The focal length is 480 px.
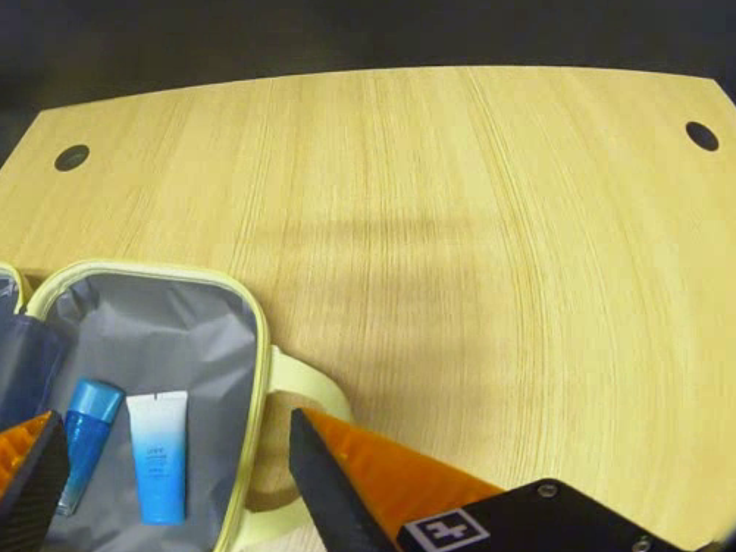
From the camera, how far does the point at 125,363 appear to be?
34.9 cm

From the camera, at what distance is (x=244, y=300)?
331 mm

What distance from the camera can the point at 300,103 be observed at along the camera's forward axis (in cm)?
54.9

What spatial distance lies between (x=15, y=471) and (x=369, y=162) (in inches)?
17.92

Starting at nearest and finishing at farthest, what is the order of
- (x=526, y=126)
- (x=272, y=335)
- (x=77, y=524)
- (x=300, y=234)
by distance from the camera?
(x=77, y=524), (x=272, y=335), (x=300, y=234), (x=526, y=126)

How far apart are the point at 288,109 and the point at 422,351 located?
1.203ft

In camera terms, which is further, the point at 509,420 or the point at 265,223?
the point at 265,223

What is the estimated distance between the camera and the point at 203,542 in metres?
0.260

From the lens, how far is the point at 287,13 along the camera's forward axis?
1.491ft

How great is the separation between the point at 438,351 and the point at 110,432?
0.873 feet

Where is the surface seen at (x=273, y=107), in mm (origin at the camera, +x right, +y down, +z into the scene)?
(-107, -237, 548)

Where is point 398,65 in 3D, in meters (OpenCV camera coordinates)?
(0.060, -0.291, 0.549)

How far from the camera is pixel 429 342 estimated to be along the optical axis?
38.6 cm

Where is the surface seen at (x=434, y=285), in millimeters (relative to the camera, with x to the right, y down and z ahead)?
(59, 10, 414)

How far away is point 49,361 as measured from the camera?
1.045 feet

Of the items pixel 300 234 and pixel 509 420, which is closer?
pixel 509 420

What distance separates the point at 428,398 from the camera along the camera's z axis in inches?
14.21

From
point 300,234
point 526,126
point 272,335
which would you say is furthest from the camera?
point 526,126

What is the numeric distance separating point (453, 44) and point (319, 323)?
0.403 m

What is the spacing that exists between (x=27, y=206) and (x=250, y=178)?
1.002 ft

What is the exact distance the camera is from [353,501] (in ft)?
0.357

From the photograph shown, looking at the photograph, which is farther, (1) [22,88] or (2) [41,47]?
(1) [22,88]

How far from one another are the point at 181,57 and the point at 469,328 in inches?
19.22
